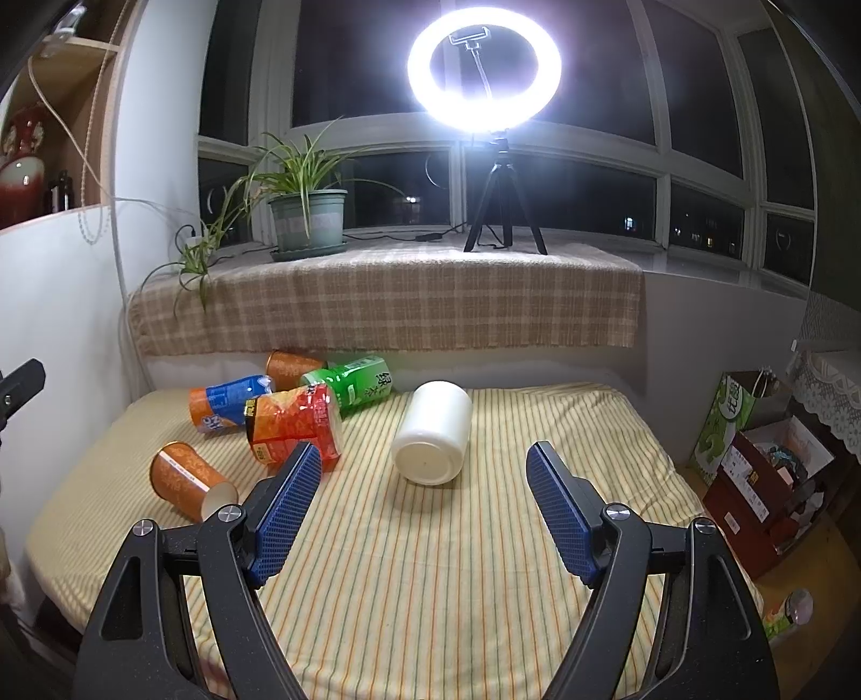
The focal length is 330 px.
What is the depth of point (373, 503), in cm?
29.2
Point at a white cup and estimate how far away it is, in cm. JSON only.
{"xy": [433, 439], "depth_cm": 28.7}
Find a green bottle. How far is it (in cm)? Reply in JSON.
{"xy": [353, 384], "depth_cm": 42.0}
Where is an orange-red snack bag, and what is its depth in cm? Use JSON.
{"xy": [294, 423], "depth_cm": 30.5}
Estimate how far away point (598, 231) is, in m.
1.125
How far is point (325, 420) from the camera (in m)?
0.310
